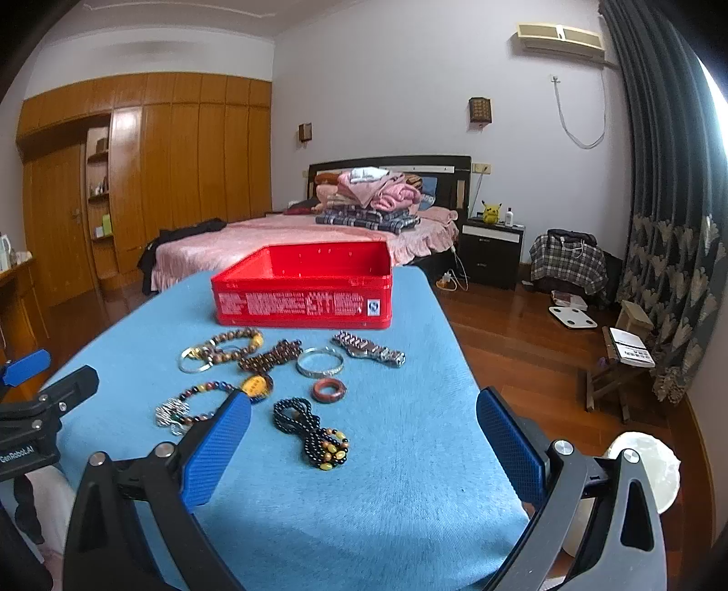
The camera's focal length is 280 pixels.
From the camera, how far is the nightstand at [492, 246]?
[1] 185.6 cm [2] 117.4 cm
1
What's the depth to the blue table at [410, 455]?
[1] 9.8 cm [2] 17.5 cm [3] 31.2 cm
2
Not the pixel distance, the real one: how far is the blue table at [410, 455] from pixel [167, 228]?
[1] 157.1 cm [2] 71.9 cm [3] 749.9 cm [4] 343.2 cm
4
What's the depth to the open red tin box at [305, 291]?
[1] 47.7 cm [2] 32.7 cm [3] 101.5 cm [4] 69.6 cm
2
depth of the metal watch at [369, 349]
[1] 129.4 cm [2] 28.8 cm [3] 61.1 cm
2
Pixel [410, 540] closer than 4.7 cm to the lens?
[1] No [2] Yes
1
